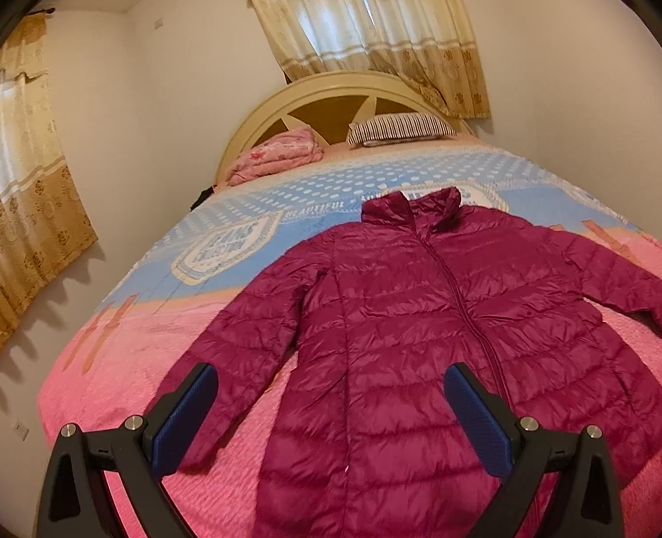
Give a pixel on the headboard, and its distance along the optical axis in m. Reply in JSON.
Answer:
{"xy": [327, 91], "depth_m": 1.523}

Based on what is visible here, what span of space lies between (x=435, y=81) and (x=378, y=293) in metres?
1.780

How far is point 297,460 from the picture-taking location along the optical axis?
18.3 centimetres

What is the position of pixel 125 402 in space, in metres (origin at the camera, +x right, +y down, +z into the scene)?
(-0.303, 0.192, 0.278)

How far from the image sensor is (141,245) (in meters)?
1.579

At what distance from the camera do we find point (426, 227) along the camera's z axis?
1.578ft

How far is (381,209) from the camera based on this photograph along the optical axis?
0.509 metres

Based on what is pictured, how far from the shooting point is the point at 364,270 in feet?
1.315

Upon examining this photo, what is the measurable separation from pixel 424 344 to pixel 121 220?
193.0 centimetres

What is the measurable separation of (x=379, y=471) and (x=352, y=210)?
58.8 cm

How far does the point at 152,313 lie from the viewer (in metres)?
0.474

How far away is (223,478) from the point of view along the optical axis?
0.192 meters

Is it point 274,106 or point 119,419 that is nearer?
point 119,419

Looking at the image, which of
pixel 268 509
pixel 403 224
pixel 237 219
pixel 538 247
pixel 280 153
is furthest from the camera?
pixel 280 153

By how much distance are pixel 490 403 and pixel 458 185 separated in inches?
29.56

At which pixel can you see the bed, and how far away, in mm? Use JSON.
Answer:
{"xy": [159, 344], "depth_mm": 384}

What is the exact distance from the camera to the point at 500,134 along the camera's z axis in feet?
5.084

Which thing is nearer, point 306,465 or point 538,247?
point 306,465

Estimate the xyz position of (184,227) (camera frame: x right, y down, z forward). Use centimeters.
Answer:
(-59.2, -17.7, 98.5)

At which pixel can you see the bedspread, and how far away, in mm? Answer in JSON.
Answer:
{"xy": [119, 379], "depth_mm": 321}
